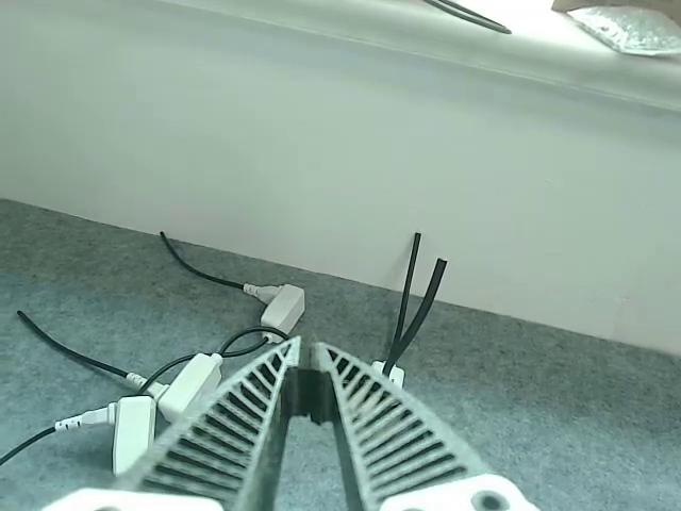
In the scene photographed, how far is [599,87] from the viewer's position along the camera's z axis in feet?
1.019

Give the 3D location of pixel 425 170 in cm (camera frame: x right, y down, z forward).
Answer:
(5.9, -7.1, 39.8)

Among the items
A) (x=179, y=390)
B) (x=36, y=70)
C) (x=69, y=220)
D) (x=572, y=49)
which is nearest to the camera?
(x=572, y=49)

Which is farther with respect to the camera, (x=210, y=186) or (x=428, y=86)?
(x=210, y=186)

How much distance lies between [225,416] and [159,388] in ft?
0.941

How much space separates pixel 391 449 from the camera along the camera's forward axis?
0.092 m

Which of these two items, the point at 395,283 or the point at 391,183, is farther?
the point at 395,283

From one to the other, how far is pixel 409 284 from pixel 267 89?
216 mm

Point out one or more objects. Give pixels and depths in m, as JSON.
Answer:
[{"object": "white block", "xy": [133, 428], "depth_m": 0.316}, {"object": "loose plug", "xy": [279, 306], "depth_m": 0.427}, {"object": "pale wall", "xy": [319, 137], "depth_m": 0.397}]

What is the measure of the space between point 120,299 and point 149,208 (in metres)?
0.101

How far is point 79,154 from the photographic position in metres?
0.462

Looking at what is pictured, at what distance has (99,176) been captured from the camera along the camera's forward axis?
1.556 ft

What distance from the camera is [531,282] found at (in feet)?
1.484

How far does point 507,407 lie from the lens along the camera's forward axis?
40.7 cm

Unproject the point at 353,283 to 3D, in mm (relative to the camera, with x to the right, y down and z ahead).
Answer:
(0, 28, 494)

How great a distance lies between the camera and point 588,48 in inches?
11.71

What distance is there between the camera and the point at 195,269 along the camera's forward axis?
0.476 metres

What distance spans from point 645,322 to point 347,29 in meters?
0.377
